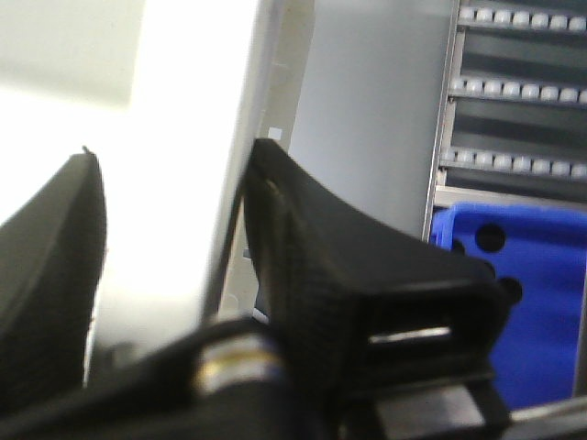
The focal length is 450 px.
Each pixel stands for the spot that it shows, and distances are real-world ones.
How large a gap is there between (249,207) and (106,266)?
0.038m

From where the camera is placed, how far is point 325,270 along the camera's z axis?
2.57 inches

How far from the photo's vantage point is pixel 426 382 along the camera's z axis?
63mm

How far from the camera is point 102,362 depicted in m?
0.090

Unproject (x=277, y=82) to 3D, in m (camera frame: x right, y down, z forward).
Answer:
(-0.006, -0.054, 0.202)

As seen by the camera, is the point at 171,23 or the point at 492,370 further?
the point at 171,23

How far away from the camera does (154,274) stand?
94mm

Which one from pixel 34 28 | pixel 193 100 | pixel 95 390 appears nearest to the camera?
pixel 95 390

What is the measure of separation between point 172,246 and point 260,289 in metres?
0.027

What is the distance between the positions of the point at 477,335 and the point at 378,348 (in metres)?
0.014

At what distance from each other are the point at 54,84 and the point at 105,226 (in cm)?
20.4

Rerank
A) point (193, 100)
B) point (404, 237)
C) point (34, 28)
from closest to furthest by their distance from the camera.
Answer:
point (404, 237)
point (193, 100)
point (34, 28)

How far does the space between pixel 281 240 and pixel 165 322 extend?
1.15 inches

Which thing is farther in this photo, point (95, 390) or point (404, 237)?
point (404, 237)

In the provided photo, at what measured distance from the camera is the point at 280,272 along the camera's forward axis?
93 millimetres

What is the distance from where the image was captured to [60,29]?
26.0cm

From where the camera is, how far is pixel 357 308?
0.187ft

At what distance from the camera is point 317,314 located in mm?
68

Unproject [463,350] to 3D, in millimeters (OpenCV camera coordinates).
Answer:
(24, 21, 64)

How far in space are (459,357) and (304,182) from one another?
0.159 feet

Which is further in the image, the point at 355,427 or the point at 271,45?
the point at 271,45

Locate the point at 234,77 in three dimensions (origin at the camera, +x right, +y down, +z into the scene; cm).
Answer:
(-1.3, -2.9, 10.3)

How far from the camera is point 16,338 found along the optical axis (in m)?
0.063
